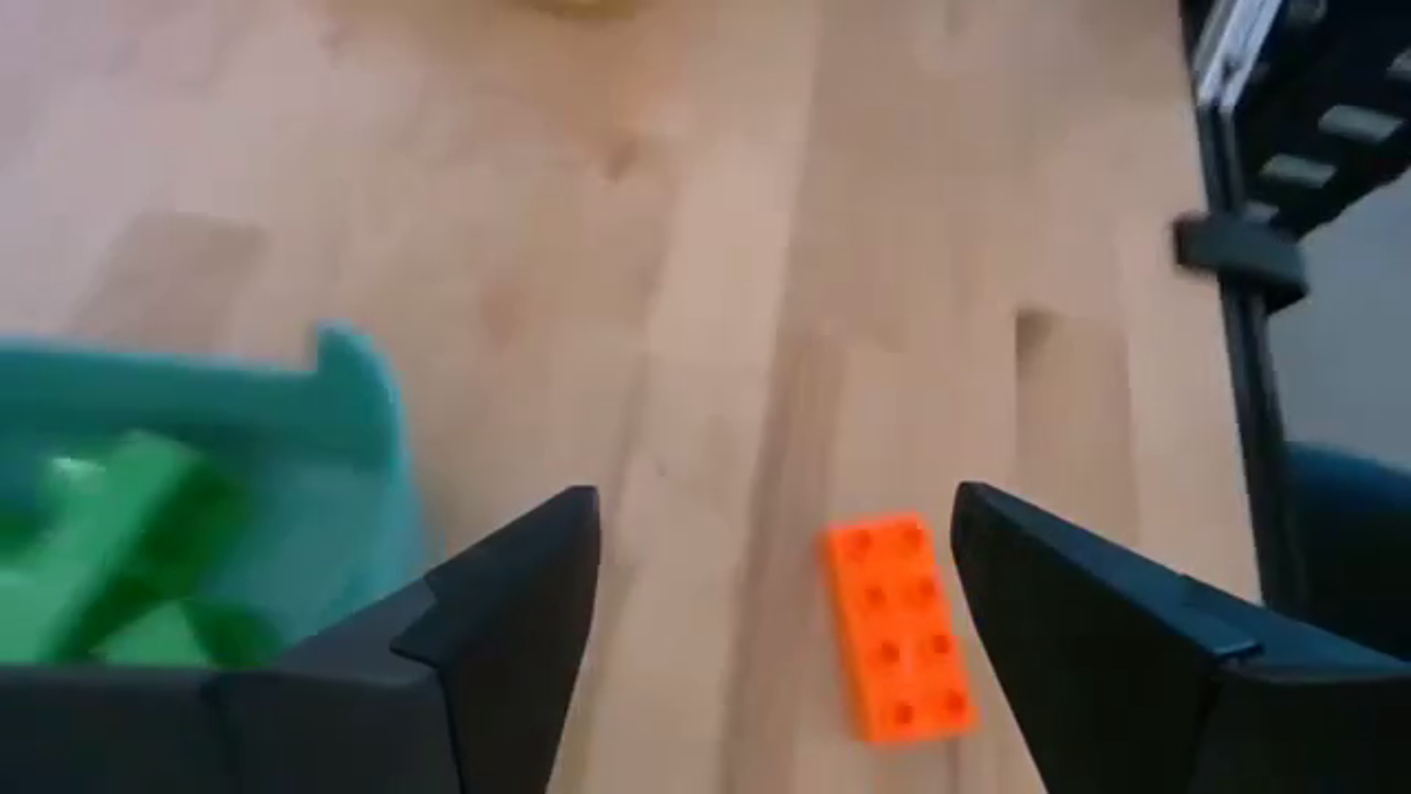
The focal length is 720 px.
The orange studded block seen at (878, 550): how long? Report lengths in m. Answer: 0.066 metres
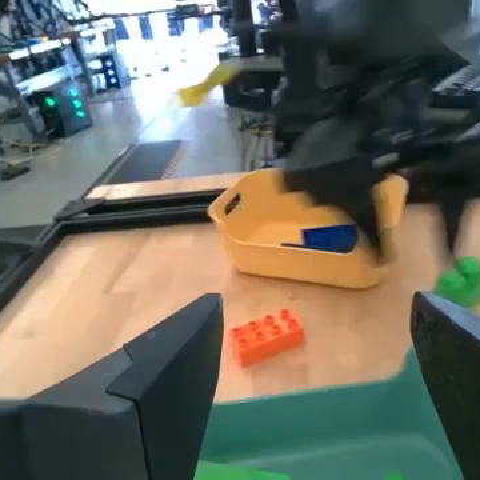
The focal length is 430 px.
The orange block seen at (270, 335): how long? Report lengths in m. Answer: 0.062 metres
